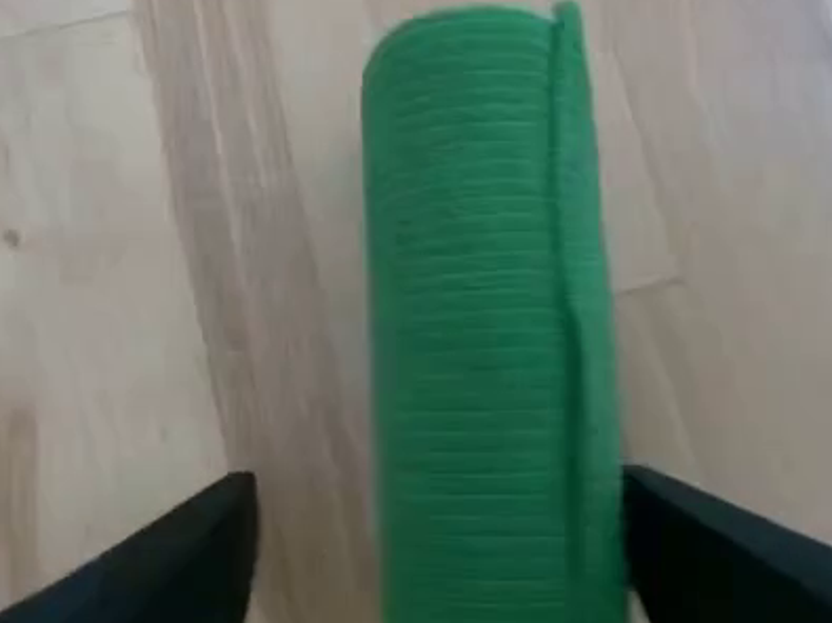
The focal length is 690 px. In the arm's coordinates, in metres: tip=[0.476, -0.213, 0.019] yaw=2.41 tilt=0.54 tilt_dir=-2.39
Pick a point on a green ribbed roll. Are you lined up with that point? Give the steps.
Green ribbed roll: at (500, 365)
Spot straight below the gripper: (431, 491)
Error right in the image ≈ 0.006 m
Error up in the image ≈ 0.016 m
Image right, in the arm's axes = (cos(yaw), sin(yaw)) = (cos(2.41), sin(2.41)) = (-0.744, 0.668)
Image up, in the arm's axes = (-sin(yaw), cos(yaw)) = (-0.668, -0.744)
Move = error right * image right + error up * image up = 0.006 * (-0.744, 0.668) + 0.016 * (-0.668, -0.744) = (-0.015, -0.008) m
Target = tip + move = (0.476, -0.213) + (-0.015, -0.008) = (0.461, -0.221) m
Length of the move = sqrt((-0.015)^2 + (-0.008)^2) = 0.017 m
Lined up (within 0.02 m)? 0.017 < 0.02, so yes
